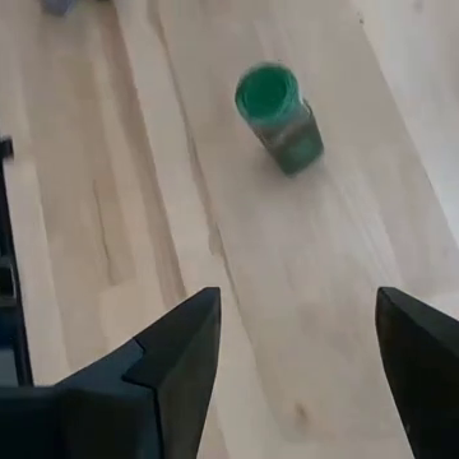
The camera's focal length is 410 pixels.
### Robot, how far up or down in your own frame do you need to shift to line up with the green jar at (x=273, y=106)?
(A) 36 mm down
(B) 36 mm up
(B)

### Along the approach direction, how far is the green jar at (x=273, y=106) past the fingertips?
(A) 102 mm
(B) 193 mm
(B)

